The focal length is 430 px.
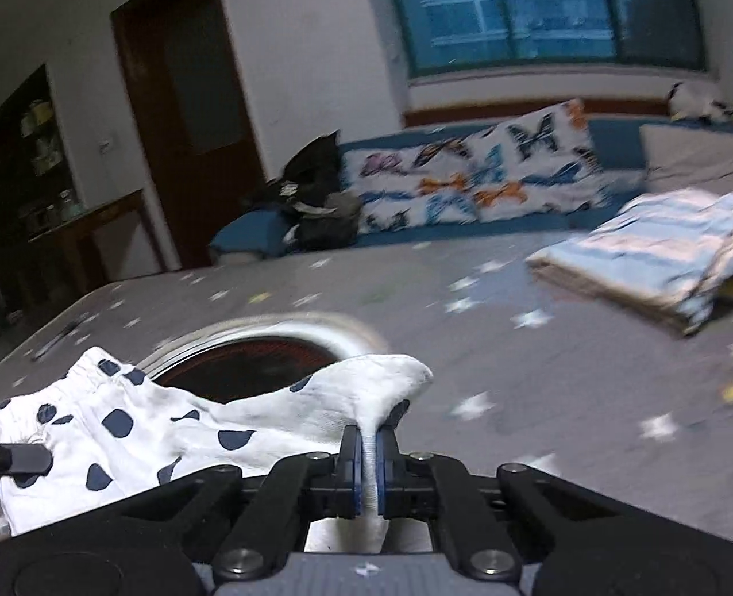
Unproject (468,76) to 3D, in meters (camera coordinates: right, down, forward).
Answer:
(0.609, -1.351, 2.282)

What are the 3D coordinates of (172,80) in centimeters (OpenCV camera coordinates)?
(-129.7, -149.9, 240.3)

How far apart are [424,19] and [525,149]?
55.75 inches

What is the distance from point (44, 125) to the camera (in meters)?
2.60

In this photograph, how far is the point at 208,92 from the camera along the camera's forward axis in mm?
2379

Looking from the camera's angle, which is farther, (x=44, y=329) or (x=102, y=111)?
(x=102, y=111)

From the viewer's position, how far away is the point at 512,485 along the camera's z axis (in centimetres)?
7.9

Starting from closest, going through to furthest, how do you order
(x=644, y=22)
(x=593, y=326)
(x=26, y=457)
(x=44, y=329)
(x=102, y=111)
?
1. (x=26, y=457)
2. (x=593, y=326)
3. (x=44, y=329)
4. (x=644, y=22)
5. (x=102, y=111)

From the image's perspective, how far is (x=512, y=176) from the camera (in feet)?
5.67

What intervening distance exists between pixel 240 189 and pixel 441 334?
247.1 cm

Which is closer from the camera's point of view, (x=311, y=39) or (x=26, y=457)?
(x=26, y=457)

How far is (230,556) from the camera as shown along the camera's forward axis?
0.176ft

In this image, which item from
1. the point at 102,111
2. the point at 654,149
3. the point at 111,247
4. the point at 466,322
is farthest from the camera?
the point at 111,247

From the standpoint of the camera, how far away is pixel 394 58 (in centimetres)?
215.9

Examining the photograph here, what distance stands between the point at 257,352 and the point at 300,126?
6.698 feet

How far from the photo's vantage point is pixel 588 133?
161.4 centimetres

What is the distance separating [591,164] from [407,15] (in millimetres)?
1666

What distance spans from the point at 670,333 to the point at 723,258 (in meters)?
0.09

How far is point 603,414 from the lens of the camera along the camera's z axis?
0.23 meters

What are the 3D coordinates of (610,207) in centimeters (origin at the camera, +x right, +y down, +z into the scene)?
(103.7, -40.5, 157.8)

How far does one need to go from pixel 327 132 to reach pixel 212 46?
1.02 m

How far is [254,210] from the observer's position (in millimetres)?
1731

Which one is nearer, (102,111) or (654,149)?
(654,149)
